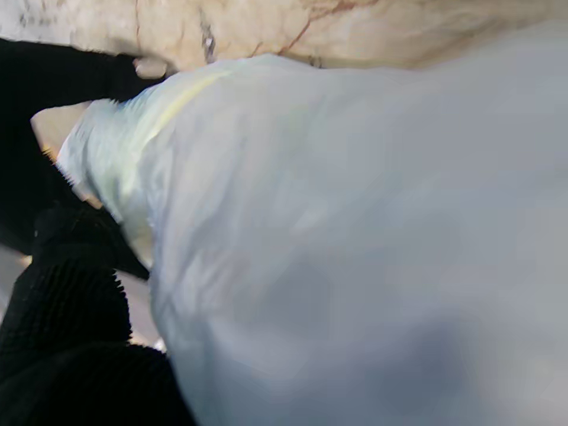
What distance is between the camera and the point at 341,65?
0.389ft

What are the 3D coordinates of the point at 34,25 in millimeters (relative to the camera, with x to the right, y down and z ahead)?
(-175, -132, 227)

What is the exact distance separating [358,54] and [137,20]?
11.8cm

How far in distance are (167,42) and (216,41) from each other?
3.5 cm

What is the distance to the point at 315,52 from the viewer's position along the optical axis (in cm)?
12.0

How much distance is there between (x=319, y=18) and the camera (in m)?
0.11

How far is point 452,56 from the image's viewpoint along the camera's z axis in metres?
0.09

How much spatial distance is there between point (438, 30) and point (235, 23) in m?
0.08

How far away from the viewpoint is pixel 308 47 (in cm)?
12.0

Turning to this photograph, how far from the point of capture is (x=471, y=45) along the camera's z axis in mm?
87

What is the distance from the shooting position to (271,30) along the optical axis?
0.407ft

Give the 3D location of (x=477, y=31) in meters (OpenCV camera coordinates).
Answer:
(0.051, -0.048, 0.087)

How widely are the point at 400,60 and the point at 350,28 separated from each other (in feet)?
0.07

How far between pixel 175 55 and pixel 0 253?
70.1 cm

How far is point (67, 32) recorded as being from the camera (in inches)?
8.23

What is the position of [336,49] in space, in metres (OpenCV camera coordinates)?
(0.018, -0.057, 0.115)

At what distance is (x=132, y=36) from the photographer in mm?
174
